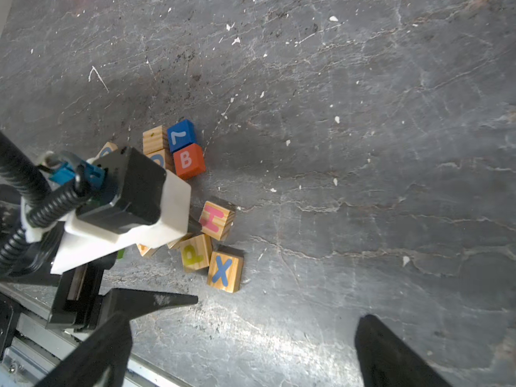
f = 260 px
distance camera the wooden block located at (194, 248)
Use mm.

263

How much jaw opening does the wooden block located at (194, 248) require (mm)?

33

